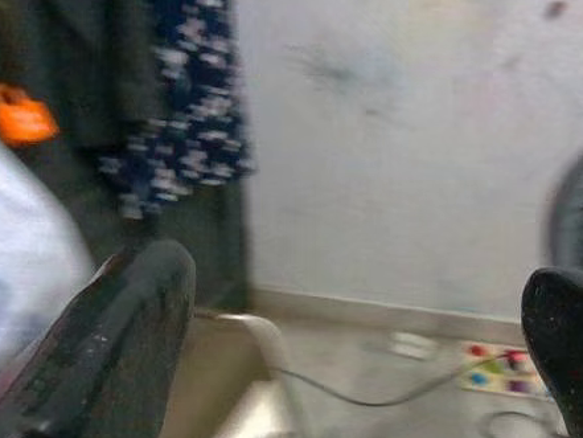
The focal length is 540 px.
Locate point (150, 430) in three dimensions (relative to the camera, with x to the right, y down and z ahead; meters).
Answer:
(-0.021, 0.031, 0.079)

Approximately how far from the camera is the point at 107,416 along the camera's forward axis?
0.063 meters

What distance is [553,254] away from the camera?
0.534 metres

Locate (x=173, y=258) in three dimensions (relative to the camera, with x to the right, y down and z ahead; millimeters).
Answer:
(-20, 7, 91)

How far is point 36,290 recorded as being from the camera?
297mm

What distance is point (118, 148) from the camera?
0.892 m

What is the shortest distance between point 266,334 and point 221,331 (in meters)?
0.028

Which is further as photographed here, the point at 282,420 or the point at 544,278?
the point at 282,420

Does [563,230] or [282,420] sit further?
[563,230]

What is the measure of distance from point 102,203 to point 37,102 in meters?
0.224

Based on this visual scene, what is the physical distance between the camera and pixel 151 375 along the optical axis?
7.9cm

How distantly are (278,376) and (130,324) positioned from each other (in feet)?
0.883

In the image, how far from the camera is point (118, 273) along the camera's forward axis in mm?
80

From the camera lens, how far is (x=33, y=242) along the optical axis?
1.015 feet

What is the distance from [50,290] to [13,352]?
0.044 metres

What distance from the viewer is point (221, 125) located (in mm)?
1098

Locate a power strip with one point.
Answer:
(497,369)

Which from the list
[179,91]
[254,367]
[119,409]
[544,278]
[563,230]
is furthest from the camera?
[179,91]
